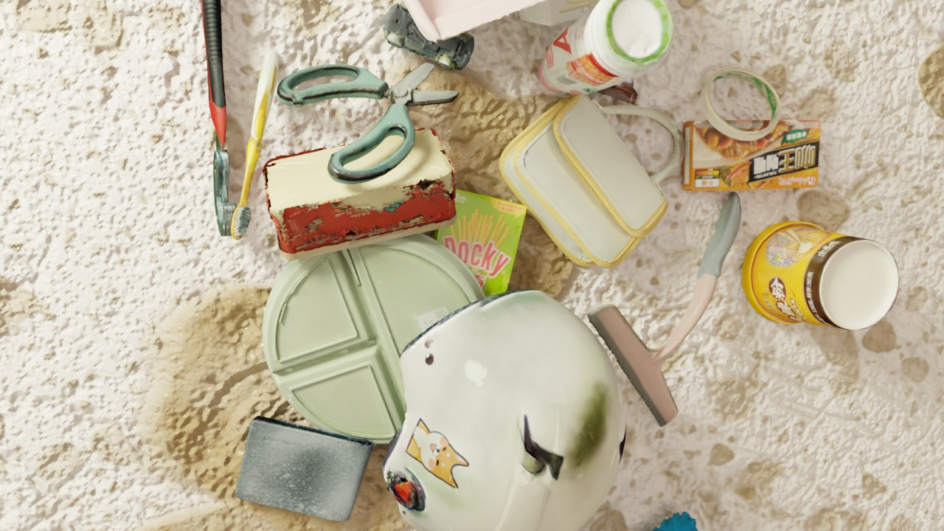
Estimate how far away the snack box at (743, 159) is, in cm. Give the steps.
Opposite edges: (683, 157), (818, 154)
True size across the line of sight: about 14.8 cm
Apparent size = sqrt((818 - 683)^2 + (157 - 154)^2) = 135 px
Focal length: about 680 px
Depth = focal length * true size / apparent size = 680 * 14.8 / 135 = 74.5 cm
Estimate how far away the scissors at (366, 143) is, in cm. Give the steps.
Opposite edges: (277, 94), (458, 94)
True size across the line of sight: about 16.7 cm
Apparent size = 458 - 277 = 181 px
Depth = focal length * true size / apparent size = 680 * 16.7 / 181 = 62.7 cm
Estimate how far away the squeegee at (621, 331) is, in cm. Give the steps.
Opposite edges: (591, 324), (740, 198)
True size across the line of sight: about 20.5 cm
Apparent size = sqrt((740 - 591)^2 + (324 - 198)^2) = 195 px
Depth = focal length * true size / apparent size = 680 * 20.5 / 195 = 71.5 cm
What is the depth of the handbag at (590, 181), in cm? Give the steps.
Opposite edges: (542, 228), (671, 119)
True size across the line of sight: about 17.4 cm
Apparent size = sqrt((671 - 542)^2 + (228 - 119)^2) = 169 px
Depth = focal length * true size / apparent size = 680 * 17.4 / 169 = 70.0 cm
